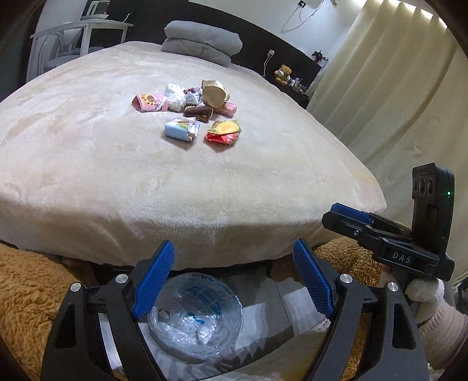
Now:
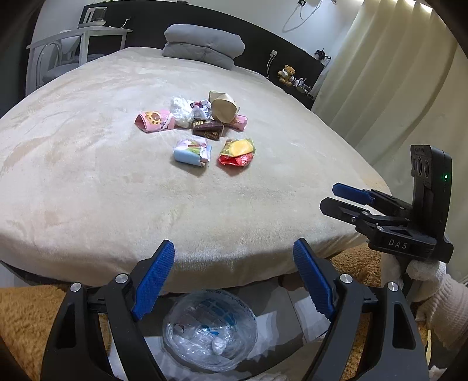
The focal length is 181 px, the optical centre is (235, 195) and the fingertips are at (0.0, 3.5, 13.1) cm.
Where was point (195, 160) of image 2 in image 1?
[183, 134]
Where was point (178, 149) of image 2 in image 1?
[169, 124]
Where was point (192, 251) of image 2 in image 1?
[174, 215]
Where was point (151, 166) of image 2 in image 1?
[143, 138]
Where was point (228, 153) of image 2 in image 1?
[215, 131]
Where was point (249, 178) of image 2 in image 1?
[234, 155]
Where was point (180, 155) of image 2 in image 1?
[169, 130]
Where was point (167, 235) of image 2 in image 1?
[152, 198]
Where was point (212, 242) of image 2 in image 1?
[194, 208]
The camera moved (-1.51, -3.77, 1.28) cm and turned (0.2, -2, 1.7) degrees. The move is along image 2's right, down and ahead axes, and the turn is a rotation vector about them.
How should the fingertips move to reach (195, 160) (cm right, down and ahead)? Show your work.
Match in image 1: (183, 134)
Lens distortion: too large to triangulate
Depth: about 23.0 cm
Right of the camera: about -5.2 cm
Down from the camera: about -4.6 cm
From the fingertips = (right, down, depth) - fingertips = (-5.2, -4.6, 23.0) - (0.0, 3.5, 13.1) = (-5.2, -8.1, 9.9) cm
Between the fingers? no
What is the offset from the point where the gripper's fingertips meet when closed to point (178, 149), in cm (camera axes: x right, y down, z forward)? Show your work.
Match in image 1: (169, 124)
Lens distortion: too large to triangulate
Depth: about 22.4 cm
Right of the camera: about -7.4 cm
Down from the camera: about -6.1 cm
From the fingertips = (right, down, depth) - fingertips = (-7.4, -6.1, 22.4) - (0.0, 3.5, 13.1) = (-7.4, -9.6, 9.3) cm
Between the fingers? no
